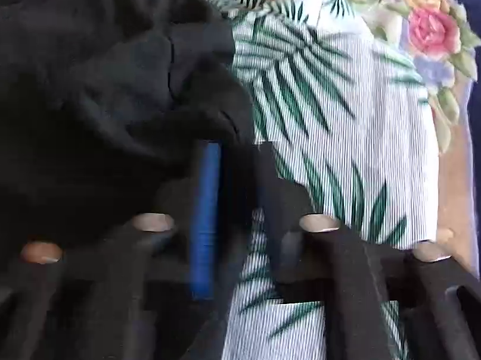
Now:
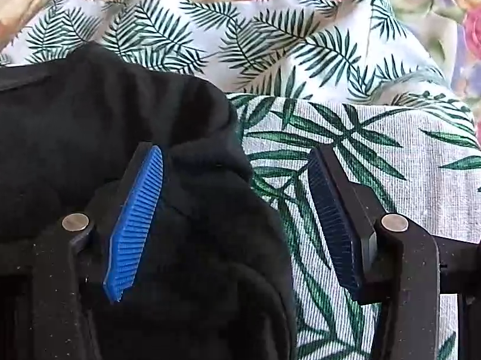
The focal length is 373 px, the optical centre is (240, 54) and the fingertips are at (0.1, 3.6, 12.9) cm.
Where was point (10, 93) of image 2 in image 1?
out of view
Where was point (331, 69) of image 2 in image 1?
[282, 30]
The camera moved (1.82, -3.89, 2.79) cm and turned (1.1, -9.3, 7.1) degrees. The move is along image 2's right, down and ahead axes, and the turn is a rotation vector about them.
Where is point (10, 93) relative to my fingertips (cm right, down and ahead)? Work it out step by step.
Match in image 1: out of view, so can't triangulate
Depth ≈ 19.3 cm
Right of the camera ≈ -14.0 cm
Down from the camera ≈ 2.4 cm
Offset = (right, down, depth) - fingertips = (-14.0, 2.4, 19.3) - (0.1, 3.6, 12.9) = (-14.1, -1.2, 6.4) cm
If I closed now, would that point be between the fingertips? no
